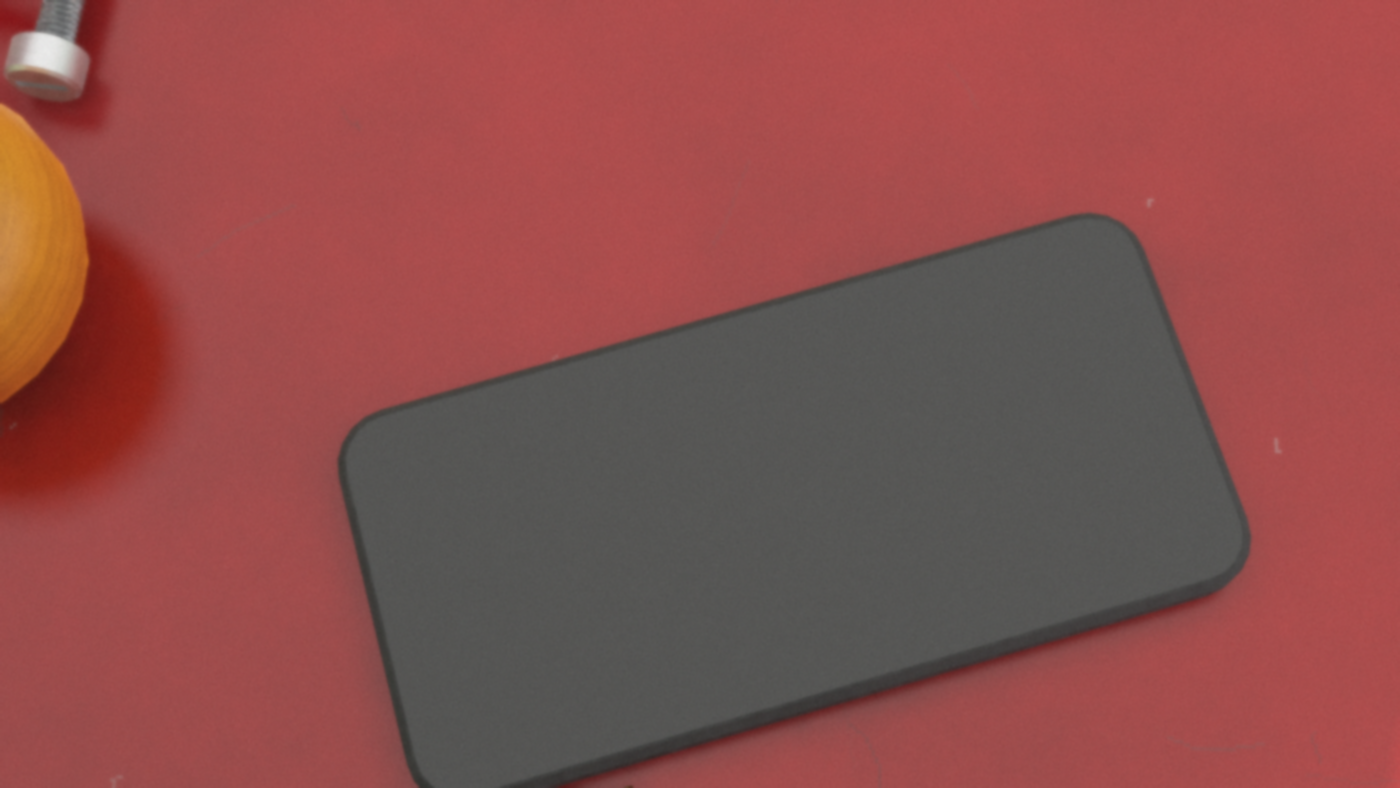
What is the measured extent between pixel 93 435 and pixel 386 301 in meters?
0.061

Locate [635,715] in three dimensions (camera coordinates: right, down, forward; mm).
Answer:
(-11, 57, 347)

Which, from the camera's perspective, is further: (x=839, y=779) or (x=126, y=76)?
(x=126, y=76)

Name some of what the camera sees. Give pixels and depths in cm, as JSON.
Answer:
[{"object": "phone", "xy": [786, 507], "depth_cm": 35.8}]

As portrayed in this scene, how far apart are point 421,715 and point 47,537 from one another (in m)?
0.082

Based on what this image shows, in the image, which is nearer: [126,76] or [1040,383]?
[1040,383]

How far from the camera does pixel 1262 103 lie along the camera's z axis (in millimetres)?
387

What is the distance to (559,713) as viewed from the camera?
348mm

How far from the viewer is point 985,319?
1.205ft

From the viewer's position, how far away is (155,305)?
38.3 centimetres

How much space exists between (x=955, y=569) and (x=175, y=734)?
14.5 cm

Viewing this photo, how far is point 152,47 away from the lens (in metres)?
0.400

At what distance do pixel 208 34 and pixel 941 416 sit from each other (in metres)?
0.169

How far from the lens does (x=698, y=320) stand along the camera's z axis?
0.371 metres

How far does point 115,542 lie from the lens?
369 millimetres

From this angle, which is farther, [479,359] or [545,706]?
[479,359]

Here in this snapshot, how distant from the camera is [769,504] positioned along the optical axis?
1.174 ft

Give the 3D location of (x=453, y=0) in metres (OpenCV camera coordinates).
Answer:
(-0.050, -0.081, 0.400)
